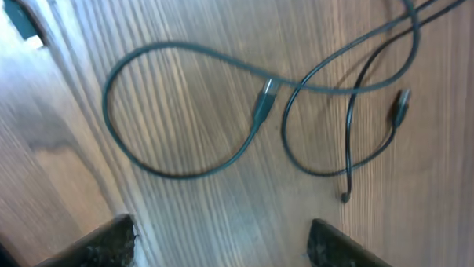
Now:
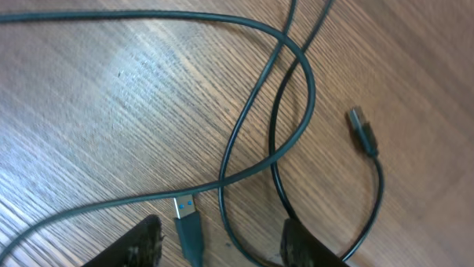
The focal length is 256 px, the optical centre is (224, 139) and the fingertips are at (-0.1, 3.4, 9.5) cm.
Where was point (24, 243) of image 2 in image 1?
[158, 50]
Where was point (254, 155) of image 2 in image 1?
[329, 82]
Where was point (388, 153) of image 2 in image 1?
[402, 131]
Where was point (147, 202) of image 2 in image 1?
[249, 71]
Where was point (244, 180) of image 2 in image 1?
[314, 94]
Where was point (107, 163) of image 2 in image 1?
[240, 28]
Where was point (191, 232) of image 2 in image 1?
[265, 106]
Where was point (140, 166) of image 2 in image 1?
[259, 44]
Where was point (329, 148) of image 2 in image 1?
[373, 107]
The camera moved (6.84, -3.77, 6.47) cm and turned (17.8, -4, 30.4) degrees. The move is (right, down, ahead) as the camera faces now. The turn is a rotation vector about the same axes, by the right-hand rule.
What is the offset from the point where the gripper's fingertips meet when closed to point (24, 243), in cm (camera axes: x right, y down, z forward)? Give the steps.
Same point in image 1: (158, 50)
Lens distortion: small
With the camera's turn undone = (158, 50) rotated by (-17.8, 4, -30.4) degrees = (164, 168)
Parallax in x = 164 - 24 = 140 px
Pixels from centre = 164 - 224 = -60 px
Depth = (focal length · move right - pixels from centre · move ahead) / parallax = (256 · 6.84 - (-60) · 6.47) / 140 = (1751.04 - (-388.2)) / 140 = 2139.24 / 140 = 15.3 cm
Right of the camera ≈ -12.2 cm
Down from the camera ≈ 6.3 cm
From the fingertips = (right, down, depth) - fingertips = (-12.2, 6.3, 15.3) - (-0.1, 3.4, 9.5) = (-12.1, 2.9, 5.8) cm
Between the fingers? no
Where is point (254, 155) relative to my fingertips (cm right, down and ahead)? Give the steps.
Same point in image 1: (329, 82)
Lens distortion: small
With the camera's turn undone = (329, 82) rotated by (-17.8, 4, -30.4) degrees = (321, 110)
Parallax in x = 321 - 254 = 67 px
Pixels from centre = 321 - 224 = 97 px
Depth = (focal length · move right - pixels from centre · move ahead) / parallax = (256 · 6.84 - 97 · 6.47) / 67 = (1751.04 - 627.59) / 67 = 1123.45 / 67 = 16.8 cm
Right of the camera = (x - centre x) · depth / focal length = (254 - 224) · 16.8 / 256 = 2.0 cm
Down from the camera = (y - centre y) · depth / focal length = (155 - 139) · 16.8 / 256 = 1.1 cm
From the fingertips = (right, down, depth) - fingertips = (2.0, 1.1, 16.8) - (-0.1, 3.4, 9.5) = (2.1, -2.3, 7.3) cm
Between the fingers? no
